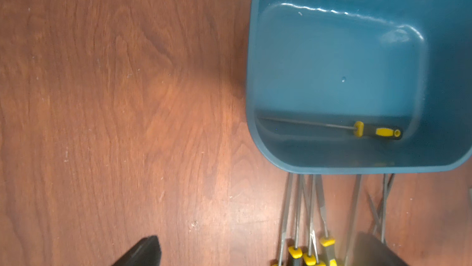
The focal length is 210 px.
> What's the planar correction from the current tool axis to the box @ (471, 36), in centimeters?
right 21.9 cm, up 6.2 cm
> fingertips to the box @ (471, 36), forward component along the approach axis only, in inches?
roughly 6.6 in
